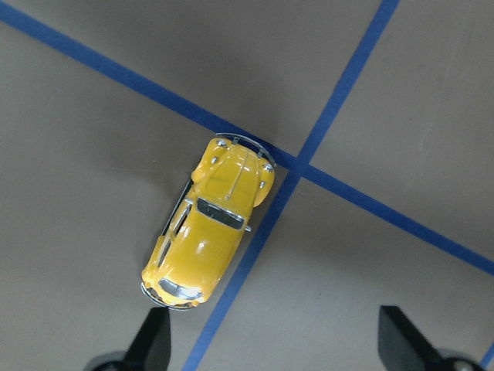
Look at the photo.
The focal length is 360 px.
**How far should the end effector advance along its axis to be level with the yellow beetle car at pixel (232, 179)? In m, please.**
0.059 metres

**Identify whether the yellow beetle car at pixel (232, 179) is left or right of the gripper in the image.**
left

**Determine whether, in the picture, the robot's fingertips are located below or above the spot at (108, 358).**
above

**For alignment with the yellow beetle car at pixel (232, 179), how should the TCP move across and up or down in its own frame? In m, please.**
left by 0.022 metres, up by 0.056 metres

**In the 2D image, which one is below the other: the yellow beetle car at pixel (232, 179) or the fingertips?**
the fingertips

